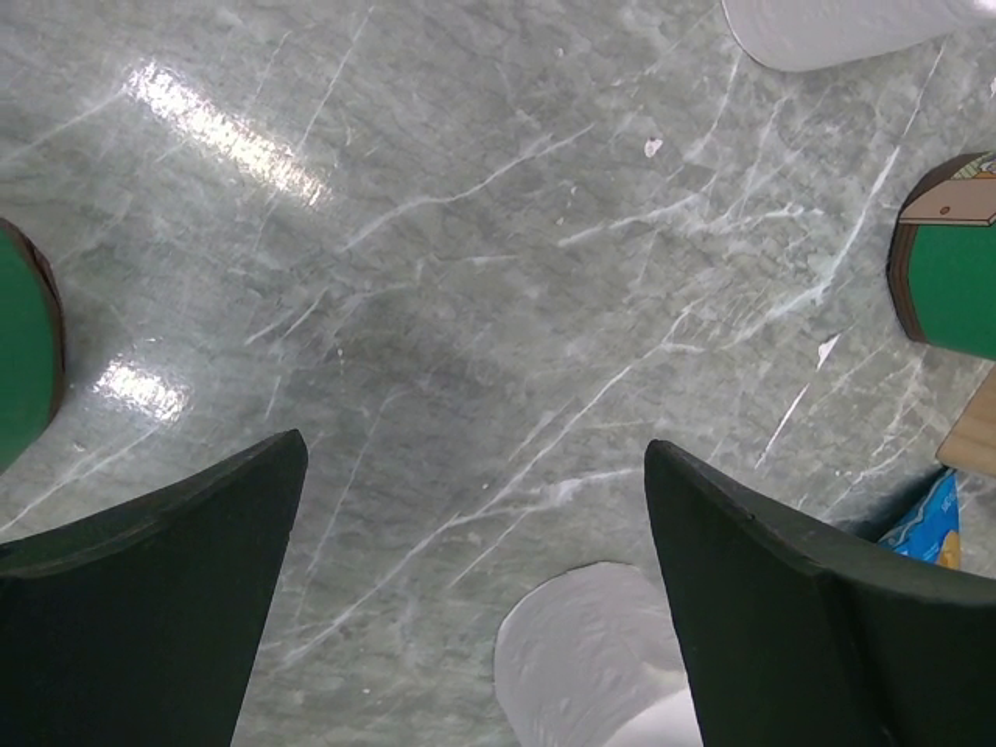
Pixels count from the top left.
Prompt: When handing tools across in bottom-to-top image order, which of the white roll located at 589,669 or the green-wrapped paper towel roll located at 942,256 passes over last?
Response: The green-wrapped paper towel roll.

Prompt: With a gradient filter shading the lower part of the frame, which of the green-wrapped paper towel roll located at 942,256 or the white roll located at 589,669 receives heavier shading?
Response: The white roll.

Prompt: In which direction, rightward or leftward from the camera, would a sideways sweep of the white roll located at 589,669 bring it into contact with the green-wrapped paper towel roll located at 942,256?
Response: Rightward.

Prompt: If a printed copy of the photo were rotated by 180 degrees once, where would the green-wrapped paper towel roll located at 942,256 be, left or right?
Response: Left.

